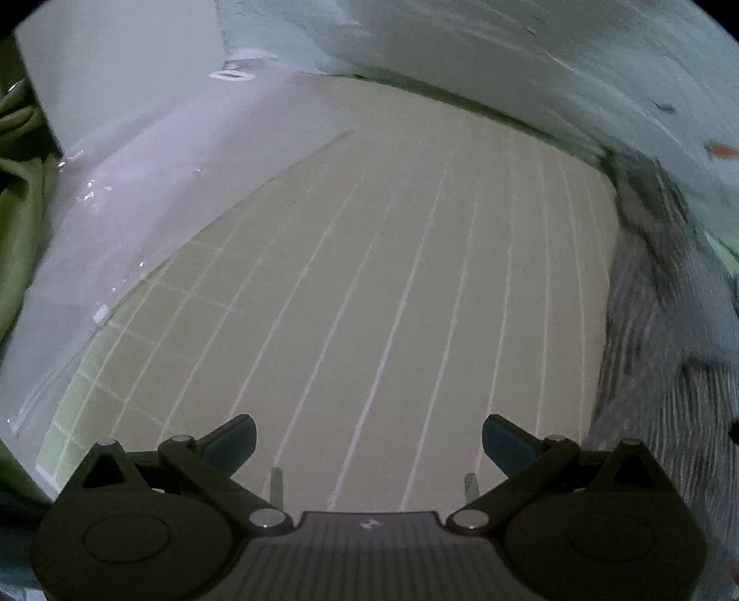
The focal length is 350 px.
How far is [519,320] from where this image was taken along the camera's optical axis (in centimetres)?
24.2

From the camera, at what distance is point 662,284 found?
23.8cm

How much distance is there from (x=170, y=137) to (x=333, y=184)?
0.265m

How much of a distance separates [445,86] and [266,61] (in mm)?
342

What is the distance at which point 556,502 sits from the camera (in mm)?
58

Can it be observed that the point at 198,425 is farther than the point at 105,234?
No

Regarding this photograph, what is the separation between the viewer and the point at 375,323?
9.10 inches

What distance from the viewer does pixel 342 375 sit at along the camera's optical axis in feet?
0.690

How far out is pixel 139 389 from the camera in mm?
195

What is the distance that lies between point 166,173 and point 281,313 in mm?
250

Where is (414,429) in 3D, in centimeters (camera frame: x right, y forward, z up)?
(2.7, 19.6, -5.8)

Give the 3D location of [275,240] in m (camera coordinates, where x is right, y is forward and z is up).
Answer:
(-0.075, 0.264, 0.072)

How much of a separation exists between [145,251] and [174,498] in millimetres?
271

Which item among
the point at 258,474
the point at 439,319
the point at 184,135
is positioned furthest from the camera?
the point at 184,135

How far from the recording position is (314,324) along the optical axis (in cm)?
22.7

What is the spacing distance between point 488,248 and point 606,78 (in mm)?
328

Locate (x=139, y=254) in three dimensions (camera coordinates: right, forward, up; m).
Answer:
(-0.204, 0.251, 0.067)

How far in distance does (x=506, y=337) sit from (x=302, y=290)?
15.0 cm

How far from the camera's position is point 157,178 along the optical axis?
12.05 inches

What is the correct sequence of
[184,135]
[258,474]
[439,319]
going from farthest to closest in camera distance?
[184,135] → [439,319] → [258,474]

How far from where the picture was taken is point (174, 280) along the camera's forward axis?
0.783ft

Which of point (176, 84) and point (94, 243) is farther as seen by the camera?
point (176, 84)

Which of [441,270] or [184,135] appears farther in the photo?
[184,135]
